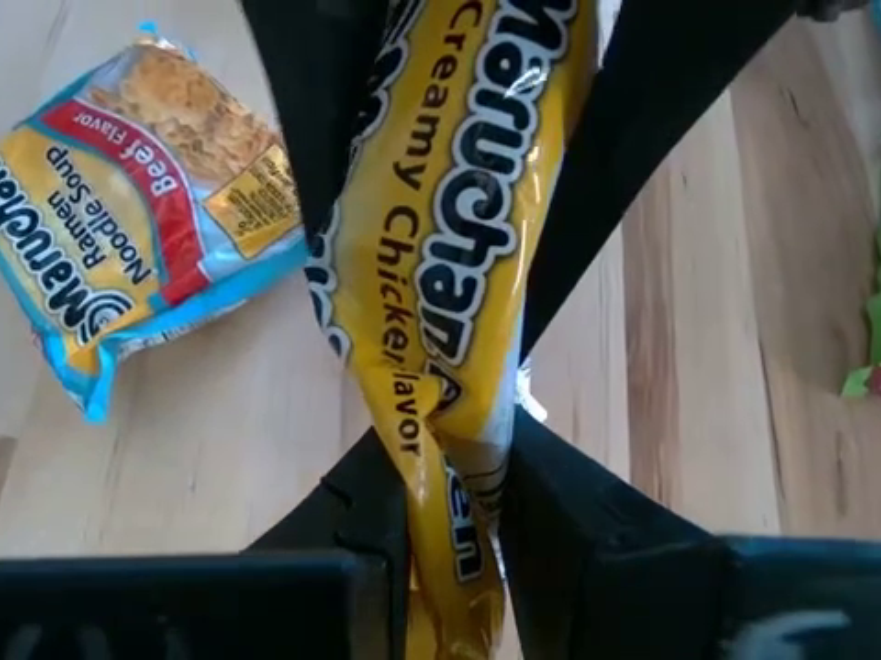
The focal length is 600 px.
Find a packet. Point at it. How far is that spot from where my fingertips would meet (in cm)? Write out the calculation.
Where the fingertips would meet: at (454, 434), depth: about 10.9 cm
Packet: at (131, 193), depth: about 21.8 cm
Ahead = object depth - fingertip depth = 21.8 - 10.9 = 10.9 cm
Right of the fingertips: about -10.8 cm
Down from the fingertips: about -7.0 cm
Distance = sqrt(ahead^2 + right^2 + down^2) = sqrt(10.9^2 + (-10.8)^2 + (-7.0)^2) = 16.9 cm
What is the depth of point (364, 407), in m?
0.211
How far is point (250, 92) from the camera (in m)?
0.267
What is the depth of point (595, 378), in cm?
20.5
